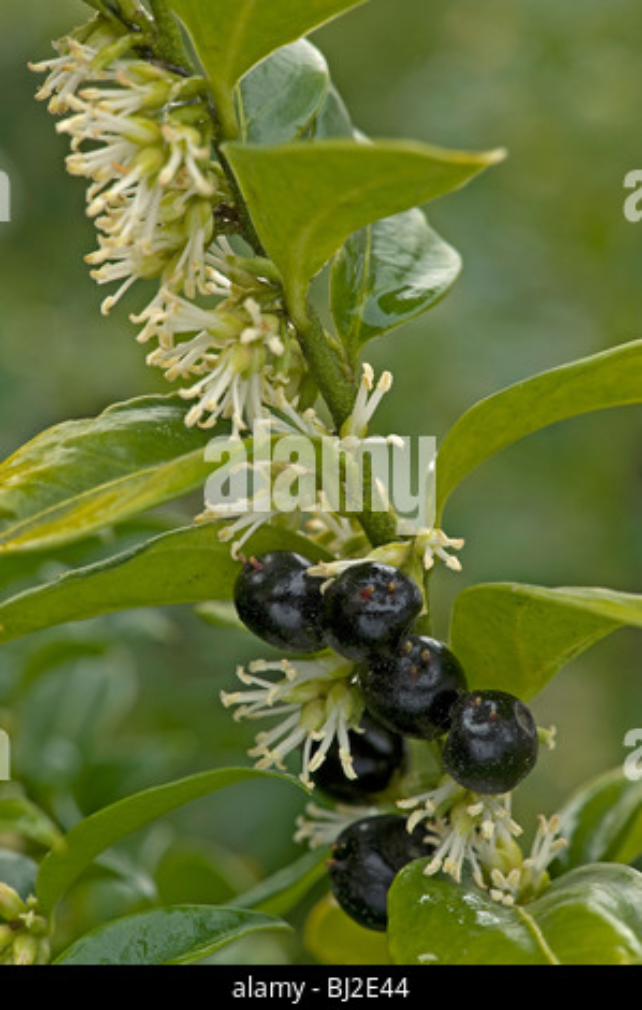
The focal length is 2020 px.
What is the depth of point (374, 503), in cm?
17.6
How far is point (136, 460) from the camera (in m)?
0.167
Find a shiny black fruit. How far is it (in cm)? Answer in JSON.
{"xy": [490, 742], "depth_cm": 17.2}
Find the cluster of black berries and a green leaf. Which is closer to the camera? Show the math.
Cluster of black berries: pixel (389, 701), depth: about 17.4 cm
Green leaf: pixel (338, 194), depth: about 15.4 cm
Comparison: 15.4 < 17.4
Closer: green leaf
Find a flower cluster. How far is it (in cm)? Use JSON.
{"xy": [170, 224], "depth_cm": 16.8}
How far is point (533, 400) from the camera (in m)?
0.172
